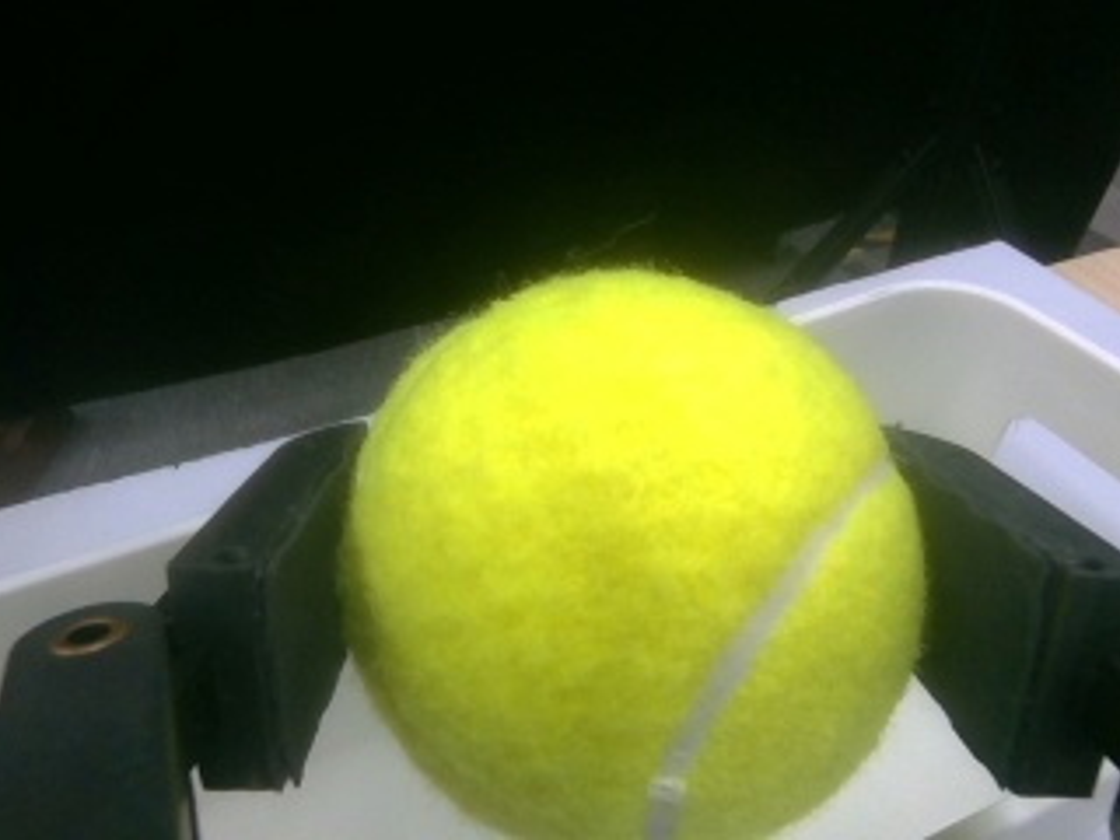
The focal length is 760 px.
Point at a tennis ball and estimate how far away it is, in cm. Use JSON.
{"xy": [631, 554], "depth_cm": 6.9}
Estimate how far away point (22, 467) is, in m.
1.171
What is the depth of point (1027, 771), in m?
0.070
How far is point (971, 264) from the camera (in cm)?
34.9
